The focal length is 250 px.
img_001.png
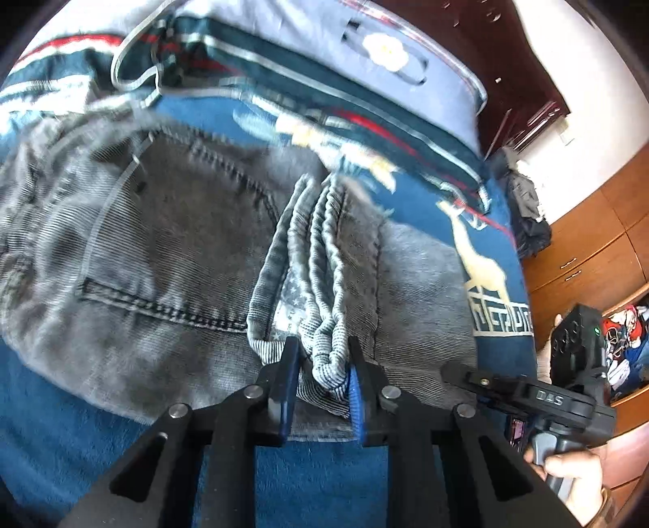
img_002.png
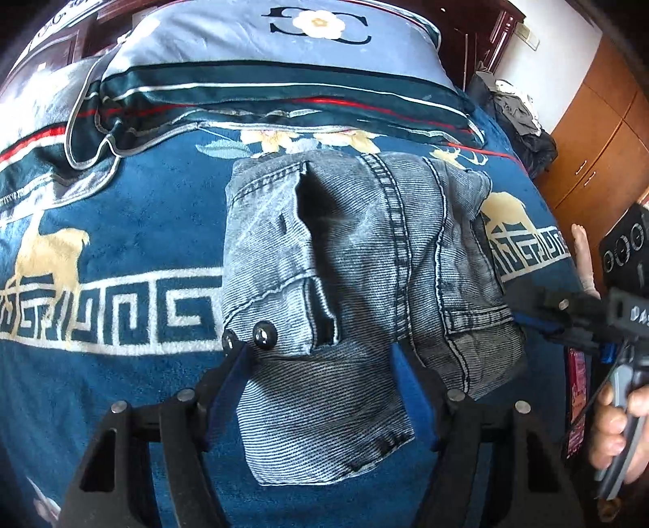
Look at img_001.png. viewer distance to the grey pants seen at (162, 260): 106 mm
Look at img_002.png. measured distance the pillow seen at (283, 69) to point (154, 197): 261 mm
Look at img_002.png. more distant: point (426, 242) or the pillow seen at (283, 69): the pillow seen at (283, 69)
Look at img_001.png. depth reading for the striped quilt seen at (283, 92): 274 mm
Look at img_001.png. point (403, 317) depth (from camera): 177 mm
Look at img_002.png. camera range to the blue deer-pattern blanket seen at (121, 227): 173 mm
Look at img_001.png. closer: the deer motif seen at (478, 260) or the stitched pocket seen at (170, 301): the stitched pocket
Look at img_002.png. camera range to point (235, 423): 124 mm
